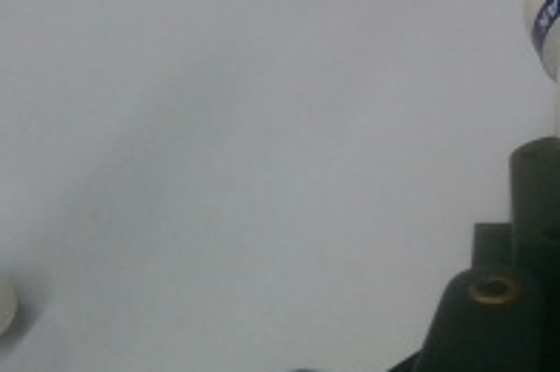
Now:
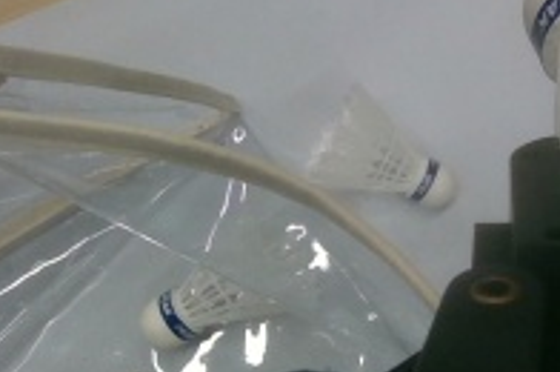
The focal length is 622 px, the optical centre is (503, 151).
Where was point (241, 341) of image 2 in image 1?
out of view
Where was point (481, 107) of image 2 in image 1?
[63, 136]
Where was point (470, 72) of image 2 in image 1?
[29, 85]
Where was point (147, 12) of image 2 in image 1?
out of view
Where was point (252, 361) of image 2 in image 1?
out of view
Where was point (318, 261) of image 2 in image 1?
out of view
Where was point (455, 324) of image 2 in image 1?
on the gripper
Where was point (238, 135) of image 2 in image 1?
out of view
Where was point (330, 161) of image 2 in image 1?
out of view
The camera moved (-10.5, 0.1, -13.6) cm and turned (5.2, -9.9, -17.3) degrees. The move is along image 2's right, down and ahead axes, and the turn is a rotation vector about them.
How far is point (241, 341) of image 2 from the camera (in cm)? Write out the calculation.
Match in image 1: out of view, so can't triangulate
Depth by eye ≈ 31.6 cm
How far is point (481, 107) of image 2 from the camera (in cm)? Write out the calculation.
Match in image 1: (63, 136)
Lens distortion: too large to triangulate
Depth by eye ≈ 39.6 cm
